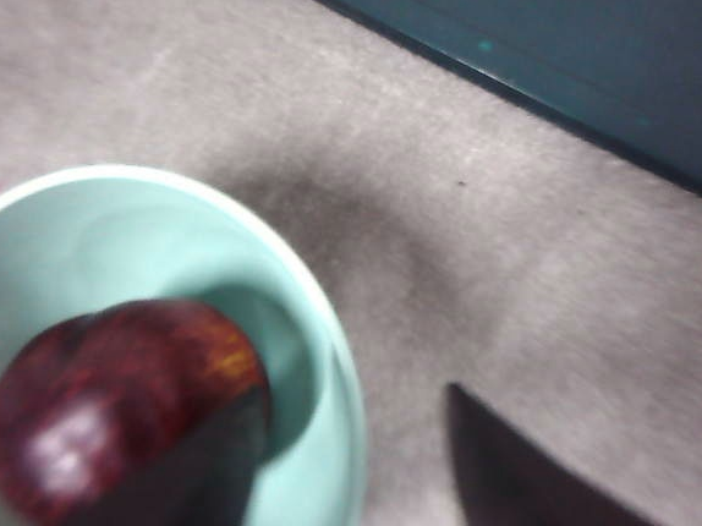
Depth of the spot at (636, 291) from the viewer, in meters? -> About 0.151 meters.
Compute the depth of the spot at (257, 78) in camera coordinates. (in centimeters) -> About 18.0 centimeters.
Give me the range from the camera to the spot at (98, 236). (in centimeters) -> About 15.0 centimeters.
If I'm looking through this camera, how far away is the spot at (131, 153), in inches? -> About 7.3 inches.
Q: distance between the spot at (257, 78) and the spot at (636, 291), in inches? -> About 5.2 inches.
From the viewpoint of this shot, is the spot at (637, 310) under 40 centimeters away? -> Yes.
